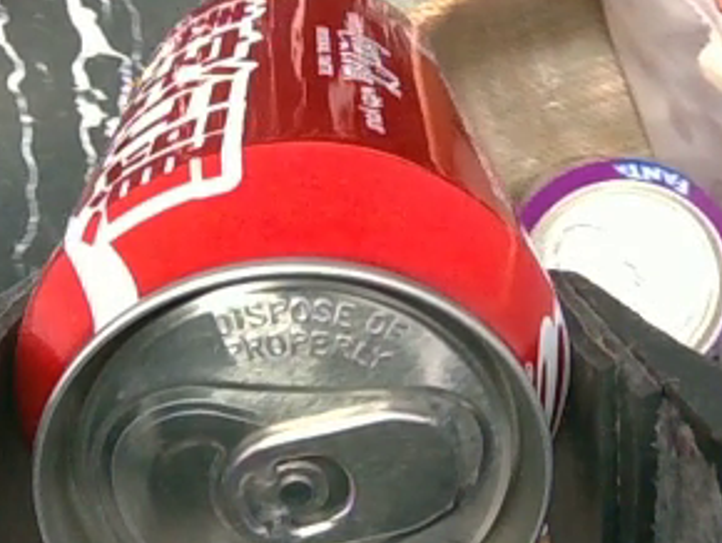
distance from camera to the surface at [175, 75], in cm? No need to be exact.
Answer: 14cm
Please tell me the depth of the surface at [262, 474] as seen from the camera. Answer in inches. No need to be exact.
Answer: 4in
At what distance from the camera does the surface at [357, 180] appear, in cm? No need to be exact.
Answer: 11cm
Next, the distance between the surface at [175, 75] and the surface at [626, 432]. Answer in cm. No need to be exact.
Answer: 8cm
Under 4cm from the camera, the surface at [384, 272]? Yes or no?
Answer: no
